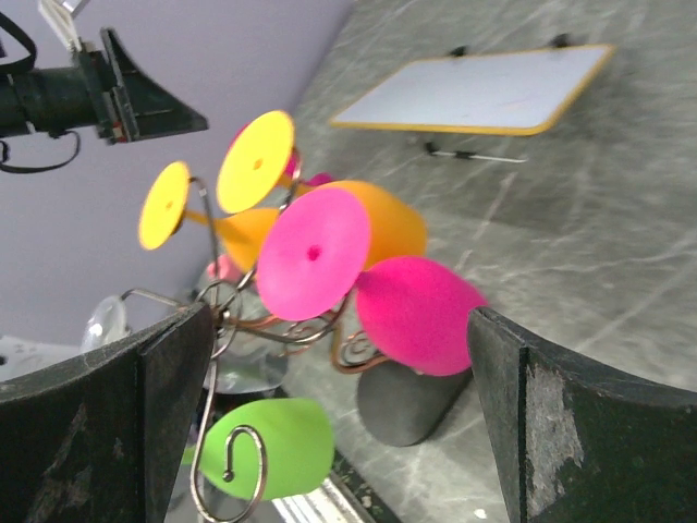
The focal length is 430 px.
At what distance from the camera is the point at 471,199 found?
572 mm

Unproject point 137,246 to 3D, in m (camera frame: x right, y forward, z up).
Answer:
(-0.419, 0.816, 0.022)

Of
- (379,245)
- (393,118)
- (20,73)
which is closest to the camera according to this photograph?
(379,245)

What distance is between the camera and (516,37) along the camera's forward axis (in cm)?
60.9

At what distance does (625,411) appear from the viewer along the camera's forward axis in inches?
2.48

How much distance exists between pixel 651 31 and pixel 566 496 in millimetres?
605

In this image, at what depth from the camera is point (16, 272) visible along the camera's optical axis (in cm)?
70.4

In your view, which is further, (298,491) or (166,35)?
(166,35)

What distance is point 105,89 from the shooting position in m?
0.415

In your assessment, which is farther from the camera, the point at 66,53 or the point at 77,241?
the point at 77,241

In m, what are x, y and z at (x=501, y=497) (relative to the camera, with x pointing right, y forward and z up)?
(0.151, 0.442, -0.249)

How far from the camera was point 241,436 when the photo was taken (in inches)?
12.95

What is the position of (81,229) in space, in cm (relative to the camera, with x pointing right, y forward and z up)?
(-48.1, 74.0, 5.1)

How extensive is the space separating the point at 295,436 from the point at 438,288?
17.9cm

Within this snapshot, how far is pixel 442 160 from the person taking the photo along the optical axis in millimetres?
619

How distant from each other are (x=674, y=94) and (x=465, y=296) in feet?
1.247

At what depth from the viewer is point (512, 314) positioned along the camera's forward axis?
0.493 meters

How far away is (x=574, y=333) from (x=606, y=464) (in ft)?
1.398

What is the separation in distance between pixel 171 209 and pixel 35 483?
0.976ft

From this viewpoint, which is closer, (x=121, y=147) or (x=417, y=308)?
(x=417, y=308)

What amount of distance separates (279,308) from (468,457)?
1.167 ft

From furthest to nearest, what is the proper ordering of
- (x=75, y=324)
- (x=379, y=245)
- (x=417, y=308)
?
(x=75, y=324) > (x=379, y=245) > (x=417, y=308)

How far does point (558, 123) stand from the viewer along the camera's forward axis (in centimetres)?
53.2
